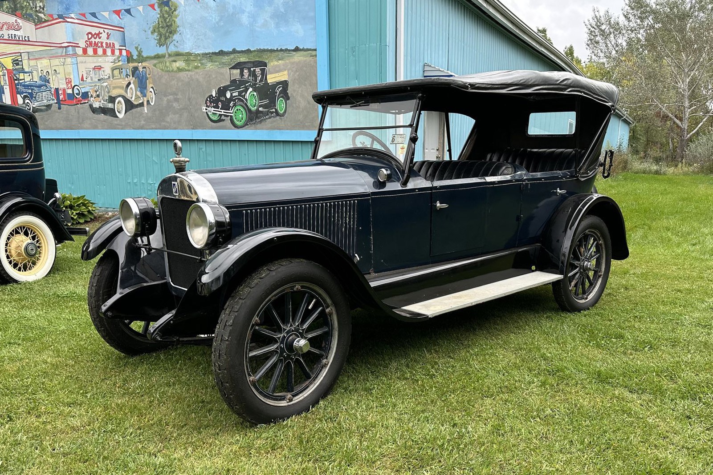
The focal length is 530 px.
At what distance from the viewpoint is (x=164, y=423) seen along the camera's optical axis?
2.84 meters

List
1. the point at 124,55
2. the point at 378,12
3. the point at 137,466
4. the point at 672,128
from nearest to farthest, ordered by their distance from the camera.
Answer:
the point at 137,466 → the point at 378,12 → the point at 124,55 → the point at 672,128

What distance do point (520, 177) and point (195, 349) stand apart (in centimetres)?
287

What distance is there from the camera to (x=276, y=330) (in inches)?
118

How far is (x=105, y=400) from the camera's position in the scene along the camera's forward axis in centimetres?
308

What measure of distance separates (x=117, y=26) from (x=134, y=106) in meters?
1.39

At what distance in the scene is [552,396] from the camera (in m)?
3.10

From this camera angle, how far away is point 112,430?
109 inches

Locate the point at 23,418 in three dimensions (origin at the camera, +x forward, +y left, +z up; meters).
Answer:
(2.88, 1.80, -0.98)

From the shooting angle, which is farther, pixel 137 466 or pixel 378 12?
pixel 378 12

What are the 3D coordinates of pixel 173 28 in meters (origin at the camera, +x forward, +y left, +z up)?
(8.63, 2.97, 3.39)

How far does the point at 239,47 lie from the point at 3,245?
4.38 meters

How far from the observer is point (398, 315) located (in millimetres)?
3248

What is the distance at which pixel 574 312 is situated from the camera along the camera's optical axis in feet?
15.1

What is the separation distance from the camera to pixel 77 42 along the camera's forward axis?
960 cm

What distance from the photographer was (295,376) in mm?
3301

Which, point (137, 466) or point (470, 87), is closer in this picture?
point (137, 466)

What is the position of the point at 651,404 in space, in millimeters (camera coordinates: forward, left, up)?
(2992, -1656, -937)

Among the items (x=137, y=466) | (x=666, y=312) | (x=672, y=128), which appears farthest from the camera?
(x=672, y=128)

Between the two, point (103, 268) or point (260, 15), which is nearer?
point (103, 268)

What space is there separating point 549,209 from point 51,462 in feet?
13.3

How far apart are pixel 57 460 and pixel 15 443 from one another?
32 cm

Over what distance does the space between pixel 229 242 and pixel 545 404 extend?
6.47ft
